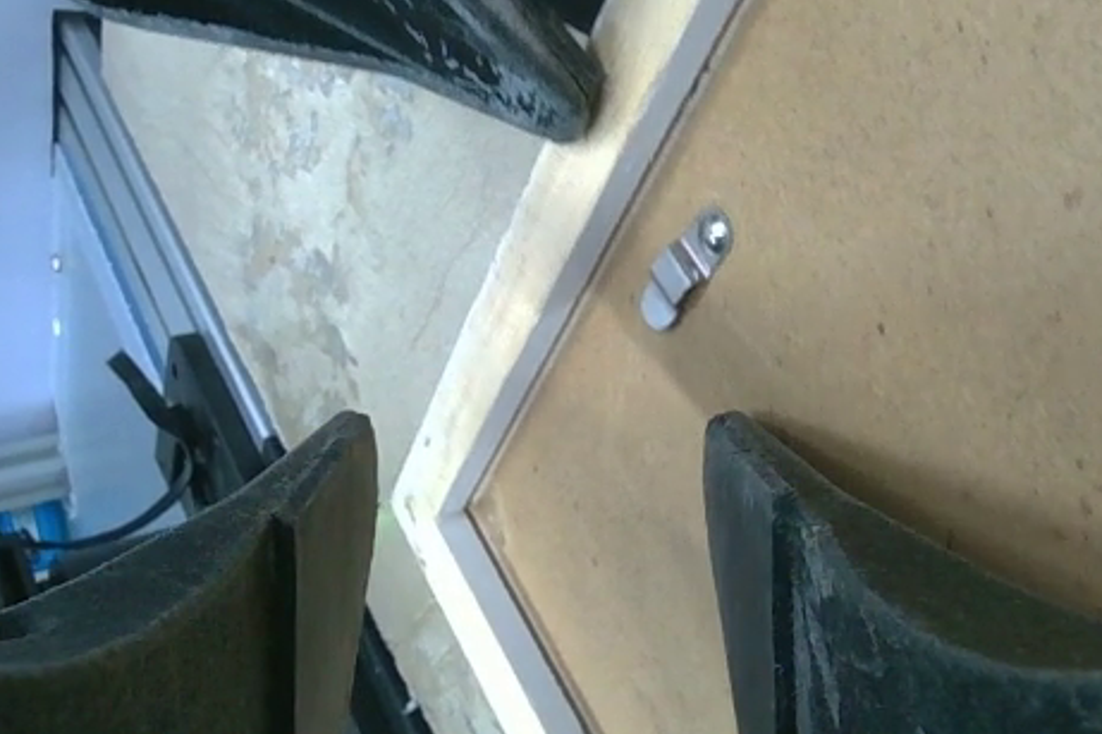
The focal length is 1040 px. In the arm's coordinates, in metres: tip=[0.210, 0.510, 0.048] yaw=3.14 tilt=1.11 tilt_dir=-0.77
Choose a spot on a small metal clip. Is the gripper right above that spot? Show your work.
Small metal clip: pixel (684, 264)
Where the gripper would land: (671, 405)
Offset right in the picture ~ 0.004 m
Offset up in the picture ~ 0.024 m
Picture right, in the arm's axes = (cos(yaw), sin(yaw)) = (cos(3.14), sin(3.14)) = (-1.000, 0.002)
Picture up, in the arm's axes = (-sin(yaw), cos(yaw)) = (-0.002, -1.000)
Move = offset right * picture right + offset up * picture up = 0.004 * (-1.000, 0.002) + 0.024 * (-0.002, -1.000) = (-0.004, -0.024) m
Goal = tip + move = (0.210, 0.510) + (-0.004, -0.024) = (0.206, 0.486) m
Length of the move = sqrt((-0.004)**2 + (-0.024)**2) = 0.024 m
Lined up (within 0.02 m)? 0.024 >= 0.02, so no
